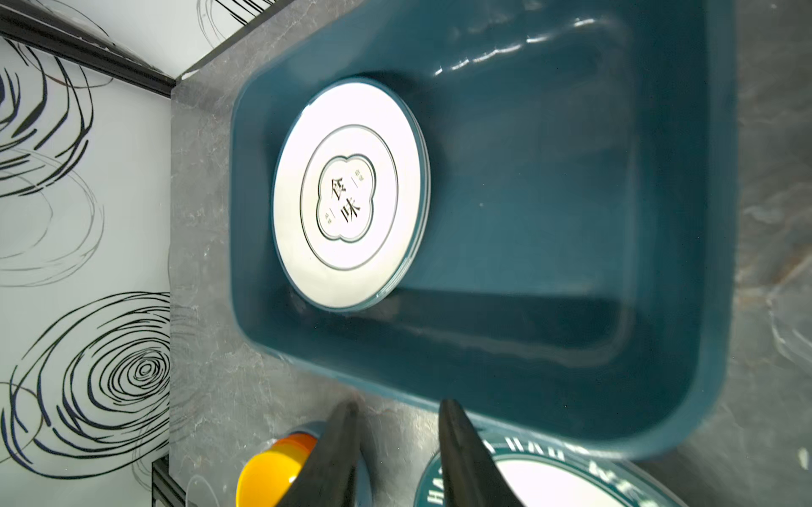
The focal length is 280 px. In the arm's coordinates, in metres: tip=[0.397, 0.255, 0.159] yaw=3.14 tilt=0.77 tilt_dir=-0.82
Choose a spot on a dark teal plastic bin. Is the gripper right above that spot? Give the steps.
Dark teal plastic bin: pixel (554, 315)
Spot straight below the gripper: (498, 333)
Error right in the picture ≈ 0.037 m
Error up in the picture ≈ 0.015 m
Picture right, in the arm's axes = (cos(yaw), sin(yaw)) = (cos(3.14), sin(3.14)) = (-1.000, 0.002)
Picture up, in the arm's axes = (-sin(yaw), cos(yaw)) = (-0.002, -1.000)
Move = error right · picture right + error up · picture up = 0.037 · (-1.000, 0.002) + 0.015 · (-0.002, -1.000) = (-0.037, -0.015) m
New position = tip + move = (0.397, 0.255) + (-0.037, -0.015) = (0.360, 0.240) m
Distance to move = √((-0.037)² + (-0.015)²) = 0.040 m
Lined up (within 0.02 m)? 0.040 ≥ 0.02, so no
